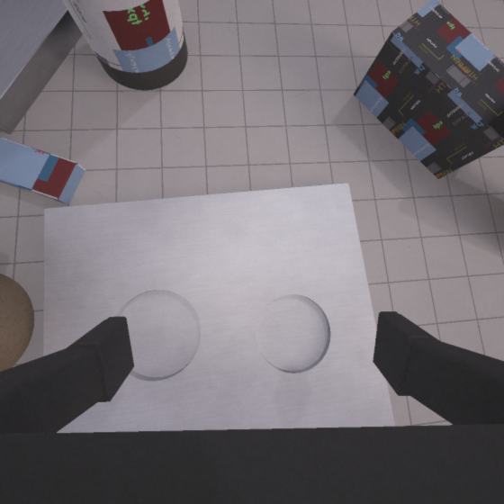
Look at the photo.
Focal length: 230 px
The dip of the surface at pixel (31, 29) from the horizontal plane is 0 deg.
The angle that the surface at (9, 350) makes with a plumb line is 4 deg.
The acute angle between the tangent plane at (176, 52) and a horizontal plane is 89 deg.
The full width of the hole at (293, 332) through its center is 4.9 cm.
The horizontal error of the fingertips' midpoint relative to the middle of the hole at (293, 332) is 3.1 cm.
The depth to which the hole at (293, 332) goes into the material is 0.5 cm.
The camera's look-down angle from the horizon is 80 deg.
